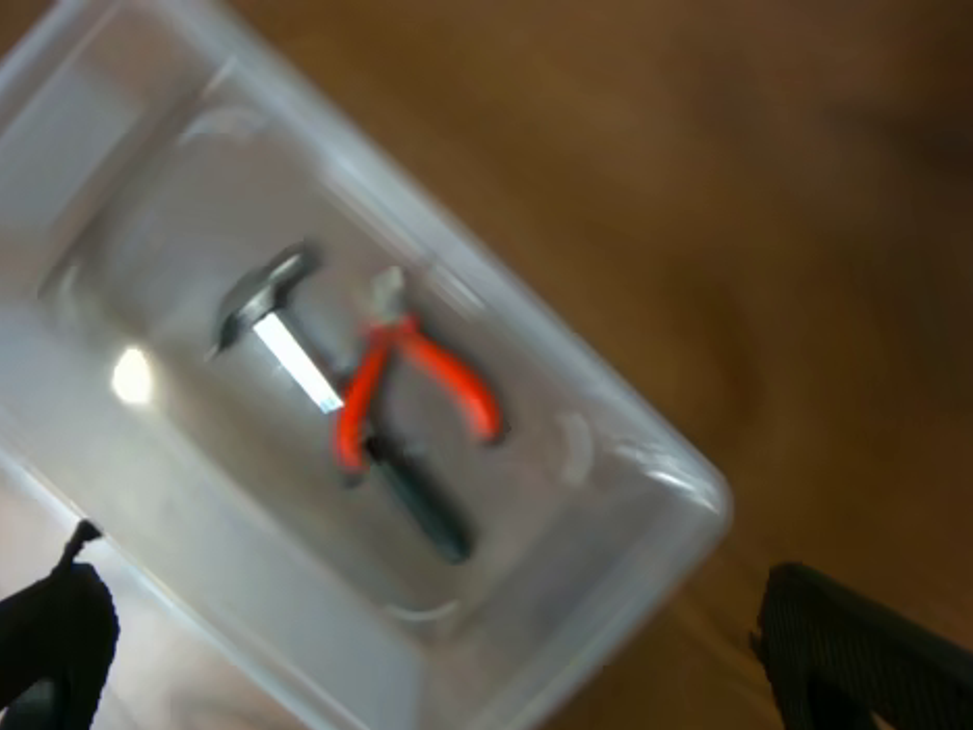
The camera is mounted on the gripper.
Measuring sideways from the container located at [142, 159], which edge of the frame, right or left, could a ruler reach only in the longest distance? Right
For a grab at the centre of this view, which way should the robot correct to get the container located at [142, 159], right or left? Left
